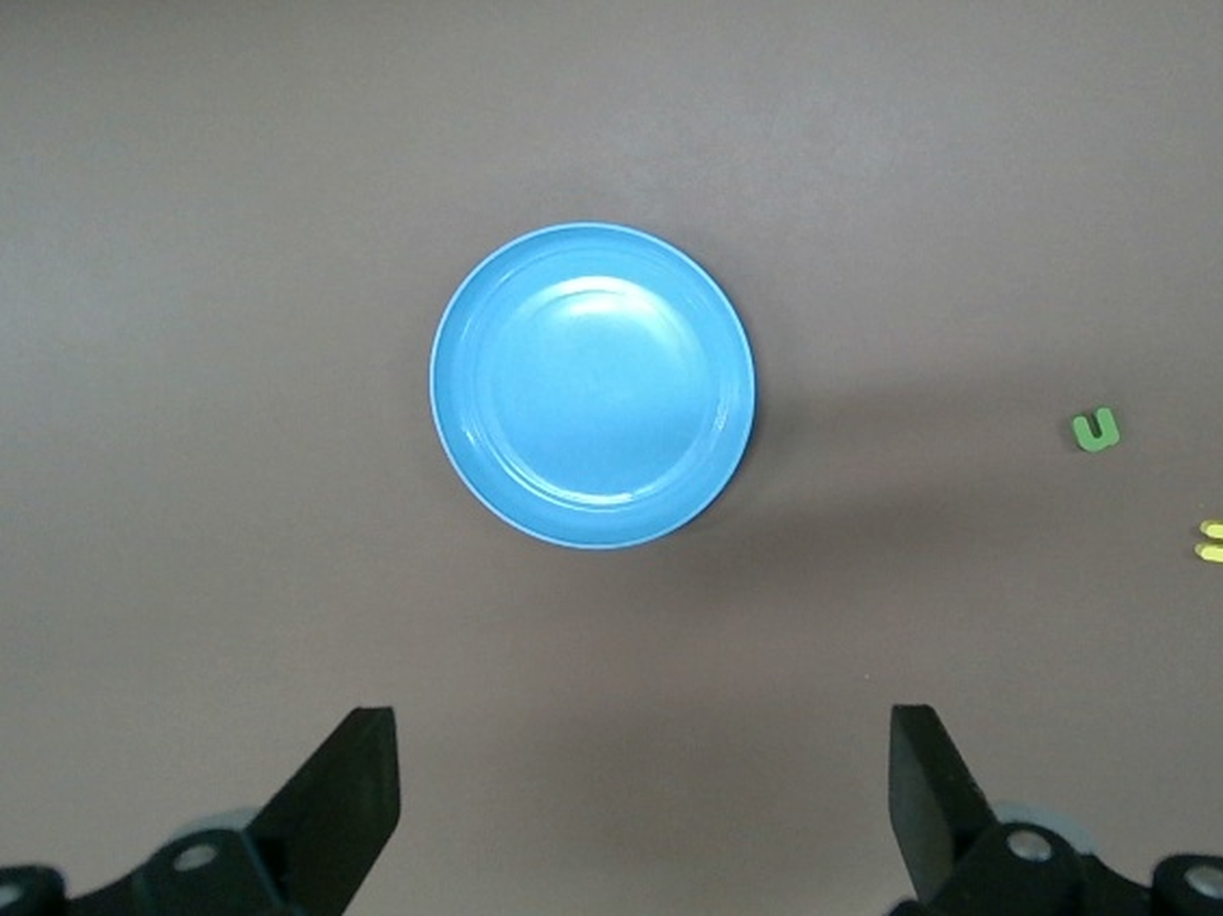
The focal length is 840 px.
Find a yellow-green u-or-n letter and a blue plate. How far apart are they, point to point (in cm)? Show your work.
Yellow-green u-or-n letter: pixel (1092, 439), depth ≈ 50.3 cm
Blue plate: pixel (593, 364), depth ≈ 52.1 cm
Gap across the image ≈ 30.6 cm
Depth gap = 52.1 - 50.3 = 1.8 cm
Total distance = √(gap across the image² + depth gap²) = √(30.6² + 1.8²) = 30.7 cm
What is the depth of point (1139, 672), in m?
0.528
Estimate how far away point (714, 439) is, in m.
0.517
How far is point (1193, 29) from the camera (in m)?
0.462
